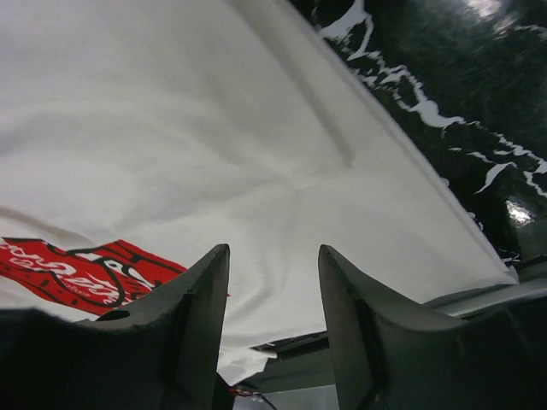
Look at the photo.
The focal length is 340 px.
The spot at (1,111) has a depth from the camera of seven inches.
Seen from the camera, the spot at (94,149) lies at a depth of eight inches.
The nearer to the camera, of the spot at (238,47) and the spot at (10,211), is the spot at (238,47).
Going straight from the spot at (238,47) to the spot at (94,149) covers four inches.
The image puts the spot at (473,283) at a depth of ten inches.
